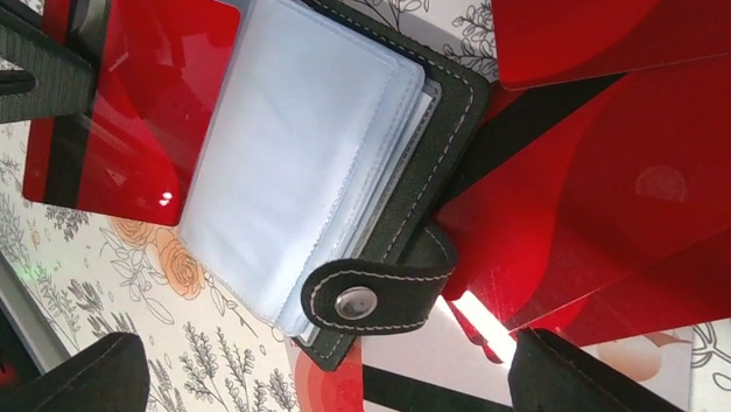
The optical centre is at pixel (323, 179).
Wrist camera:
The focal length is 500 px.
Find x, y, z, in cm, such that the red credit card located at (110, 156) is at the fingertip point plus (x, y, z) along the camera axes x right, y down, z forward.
(-7.3, -4.1, 7.1)
